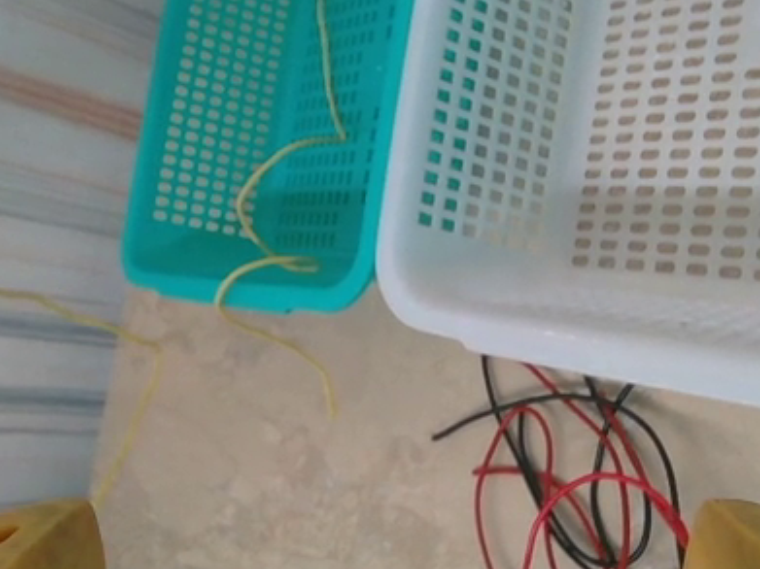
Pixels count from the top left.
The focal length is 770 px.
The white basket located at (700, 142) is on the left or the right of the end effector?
right
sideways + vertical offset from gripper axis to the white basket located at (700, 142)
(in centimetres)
right 15, down 4
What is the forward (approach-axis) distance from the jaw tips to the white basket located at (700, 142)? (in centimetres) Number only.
29
